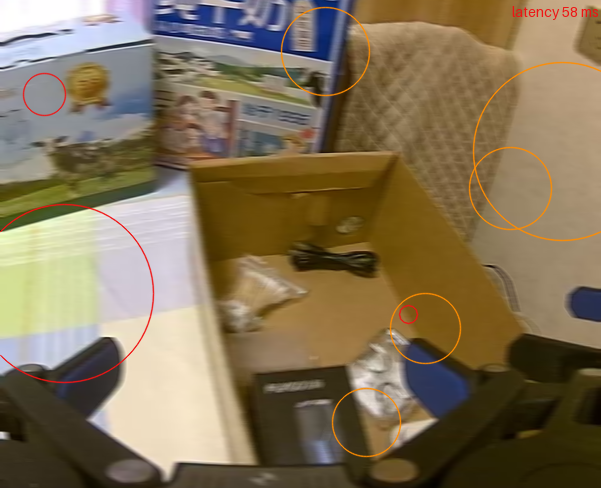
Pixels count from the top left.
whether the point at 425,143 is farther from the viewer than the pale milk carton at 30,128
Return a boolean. true
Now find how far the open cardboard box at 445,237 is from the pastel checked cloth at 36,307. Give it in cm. about 39 cm
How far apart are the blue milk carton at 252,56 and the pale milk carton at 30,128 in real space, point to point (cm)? about 25 cm
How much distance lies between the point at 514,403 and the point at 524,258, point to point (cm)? about 87 cm
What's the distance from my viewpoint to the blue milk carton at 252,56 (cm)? about 46 cm
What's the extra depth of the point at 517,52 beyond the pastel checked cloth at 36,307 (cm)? about 36 cm
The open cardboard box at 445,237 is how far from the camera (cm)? about 38 cm
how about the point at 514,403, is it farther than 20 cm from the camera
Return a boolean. false
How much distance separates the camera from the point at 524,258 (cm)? about 85 cm
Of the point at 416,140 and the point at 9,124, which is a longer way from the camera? the point at 416,140
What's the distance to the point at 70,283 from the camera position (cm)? about 42 cm
